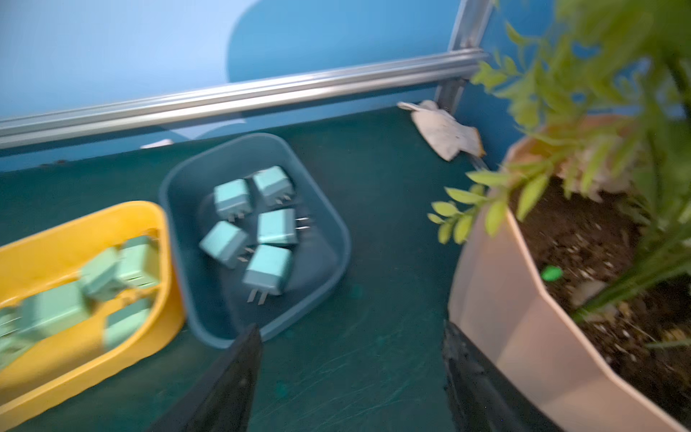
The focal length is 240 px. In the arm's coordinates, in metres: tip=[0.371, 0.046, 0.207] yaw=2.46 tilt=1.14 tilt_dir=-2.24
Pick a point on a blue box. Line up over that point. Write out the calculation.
Blue box: pixel (329, 209)
Going straight down, the gripper lands at: (355, 386)
Gap right in the picture ≈ -0.028 m
Gap up in the picture ≈ 0.154 m
Picture right, in the arm's axes = (cos(yaw), sin(yaw)) = (cos(2.46), sin(2.46)) = (-0.777, 0.630)
Picture up, in the arm's axes = (-sin(yaw), cos(yaw)) = (-0.630, -0.777)
Move = gap right · picture right + gap up · picture up = -0.028 · (-0.777, 0.630) + 0.154 · (-0.630, -0.777) = (-0.075, -0.137) m
New position = tip + move = (0.371, 0.046) + (-0.075, -0.137) = (0.296, -0.091) m
Distance to move = √((-0.075)² + (-0.137)²) = 0.156 m
Lined up before moving (within 0.02 m)? 0.156 ≥ 0.02, so no
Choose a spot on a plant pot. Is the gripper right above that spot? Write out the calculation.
Plant pot: pixel (497, 298)
Going straight down, the gripper lands at: (355, 386)
Gap right in the picture ≈ 0.099 m
Gap up in the picture ≈ 0.039 m
Picture right, in the arm's axes = (cos(yaw), sin(yaw)) = (cos(2.46), sin(2.46)) = (-0.777, 0.630)
Picture up, in the arm's axes = (-sin(yaw), cos(yaw)) = (-0.630, -0.777)
Move = gap right · picture right + gap up · picture up = 0.099 · (-0.777, 0.630) + 0.039 · (-0.630, -0.777) = (-0.101, 0.032) m
New position = tip + move = (0.371, 0.046) + (-0.101, 0.032) = (0.270, 0.078) m
Distance to move = √((-0.101)² + 0.032²) = 0.106 m
Lined up (within 0.02 m)? 0.106 ≥ 0.02, so no
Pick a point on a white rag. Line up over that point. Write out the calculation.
White rag: pixel (442, 129)
Going straight down, the gripper lands at: (355, 386)
Gap right in the picture ≈ 0.162 m
Gap up in the picture ≈ 0.353 m
Picture right, in the arm's axes = (cos(yaw), sin(yaw)) = (cos(2.46), sin(2.46)) = (-0.777, 0.630)
Picture up, in the arm's axes = (-sin(yaw), cos(yaw)) = (-0.630, -0.777)
Move = gap right · picture right + gap up · picture up = 0.162 · (-0.777, 0.630) + 0.353 · (-0.630, -0.777) = (-0.348, -0.172) m
New position = tip + move = (0.371, 0.046) + (-0.348, -0.172) = (0.023, -0.126) m
Distance to move = √((-0.348)² + (-0.172)²) = 0.388 m
Lined up before moving (within 0.02 m)? 0.388 ≥ 0.02, so no
